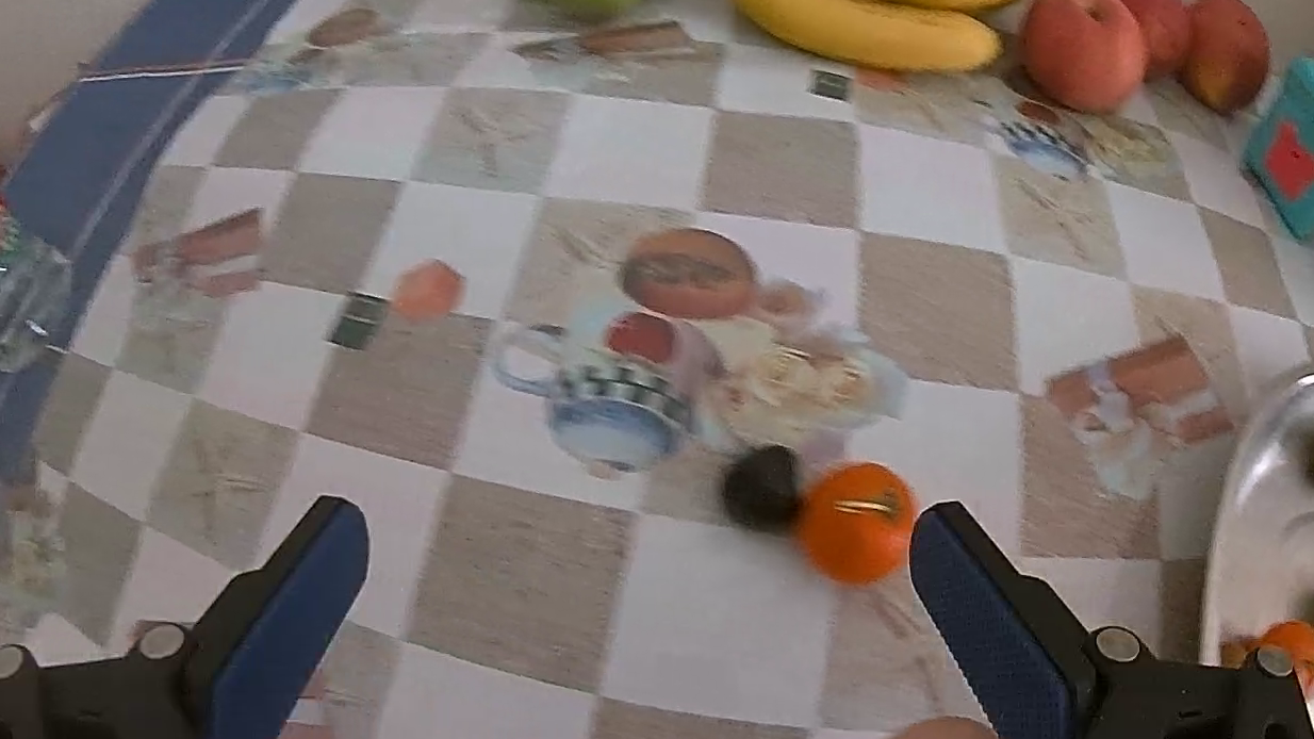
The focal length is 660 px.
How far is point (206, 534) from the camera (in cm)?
20.5
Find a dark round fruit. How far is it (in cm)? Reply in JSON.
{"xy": [760, 486], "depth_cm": 18.8}
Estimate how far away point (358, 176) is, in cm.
28.7
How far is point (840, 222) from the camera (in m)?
0.254
